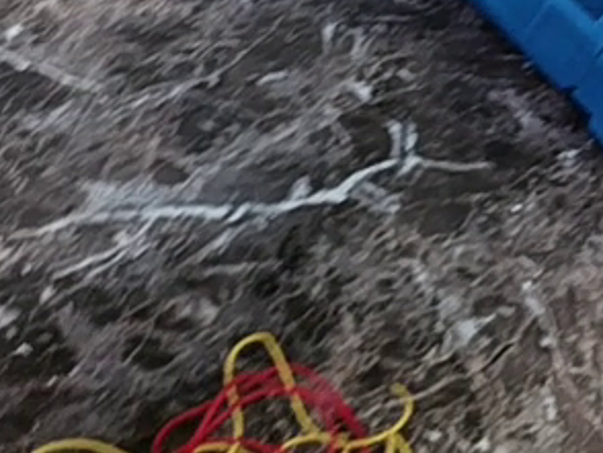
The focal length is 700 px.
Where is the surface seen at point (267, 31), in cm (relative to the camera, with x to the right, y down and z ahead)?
(-1.9, -10.4, 36.8)

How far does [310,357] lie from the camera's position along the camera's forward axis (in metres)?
0.28

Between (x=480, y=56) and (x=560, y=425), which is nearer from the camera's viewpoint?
(x=560, y=425)

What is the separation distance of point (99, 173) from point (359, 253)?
11.9cm

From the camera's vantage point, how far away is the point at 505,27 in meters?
0.39

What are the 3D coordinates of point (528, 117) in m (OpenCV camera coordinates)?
(0.127, -0.060, 0.377)

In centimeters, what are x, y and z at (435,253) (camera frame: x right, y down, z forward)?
(6.0, 1.2, 31.5)

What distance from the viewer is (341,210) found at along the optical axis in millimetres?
317

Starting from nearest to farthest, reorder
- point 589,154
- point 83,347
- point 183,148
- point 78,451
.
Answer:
point 78,451, point 83,347, point 183,148, point 589,154

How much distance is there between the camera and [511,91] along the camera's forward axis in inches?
15.22

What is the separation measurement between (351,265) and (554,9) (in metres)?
0.18

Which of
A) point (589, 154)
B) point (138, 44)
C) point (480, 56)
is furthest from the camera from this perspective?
point (480, 56)

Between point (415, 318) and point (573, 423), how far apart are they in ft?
0.27

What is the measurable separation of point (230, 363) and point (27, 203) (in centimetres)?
10.8

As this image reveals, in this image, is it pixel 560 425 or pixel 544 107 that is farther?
pixel 544 107

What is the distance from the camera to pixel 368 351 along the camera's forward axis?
0.928ft

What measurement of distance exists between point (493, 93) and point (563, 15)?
0.198ft

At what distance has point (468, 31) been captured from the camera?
40.7 centimetres

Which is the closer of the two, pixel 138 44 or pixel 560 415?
pixel 560 415

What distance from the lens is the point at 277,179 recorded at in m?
0.32

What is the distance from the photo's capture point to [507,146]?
361 mm

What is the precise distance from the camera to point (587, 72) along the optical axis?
0.35m

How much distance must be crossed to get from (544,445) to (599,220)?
133 millimetres
